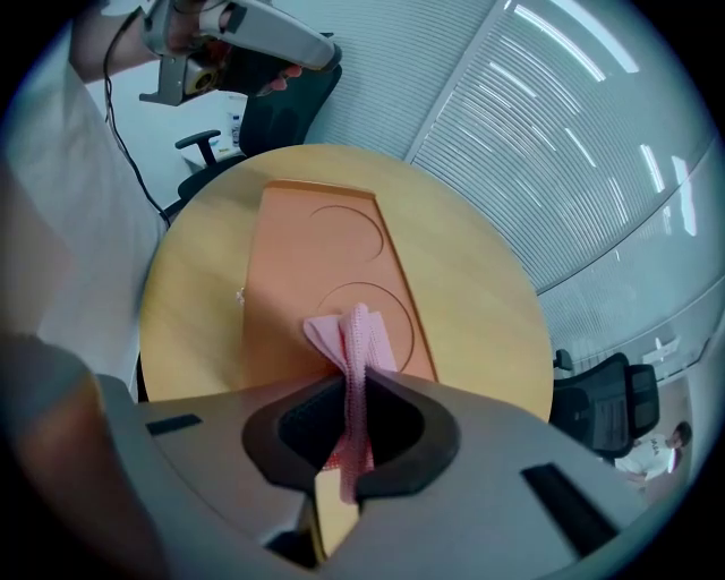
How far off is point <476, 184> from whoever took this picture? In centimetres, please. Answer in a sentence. The distance from the camera to point <476, 184> is 64.2 cm.
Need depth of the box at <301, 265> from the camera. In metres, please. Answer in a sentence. Looking through the camera, the box at <301, 265> is about 0.145 m away.
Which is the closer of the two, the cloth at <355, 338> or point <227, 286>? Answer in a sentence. Comparing how far the cloth at <355, 338> and point <227, 286> are from the camera, the nearer is the cloth at <355, 338>.
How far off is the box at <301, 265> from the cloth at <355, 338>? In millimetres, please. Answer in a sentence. The cloth at <355, 338> and the box at <301, 265> sit about 84 mm from each other.
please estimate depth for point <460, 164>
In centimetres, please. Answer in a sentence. From the viewpoint of this photo, point <460, 164> is 62.1 cm away.
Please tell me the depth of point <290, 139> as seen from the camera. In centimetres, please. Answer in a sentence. Relative to the camera, point <290, 139> sits at a depth of 65.7 cm.
